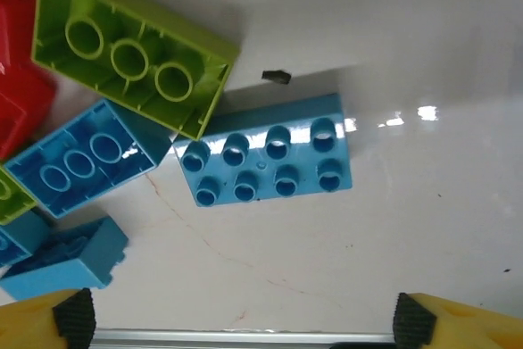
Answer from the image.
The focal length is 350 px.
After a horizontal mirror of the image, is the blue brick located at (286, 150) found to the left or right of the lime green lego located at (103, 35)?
left
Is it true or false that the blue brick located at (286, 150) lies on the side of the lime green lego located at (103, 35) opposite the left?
true
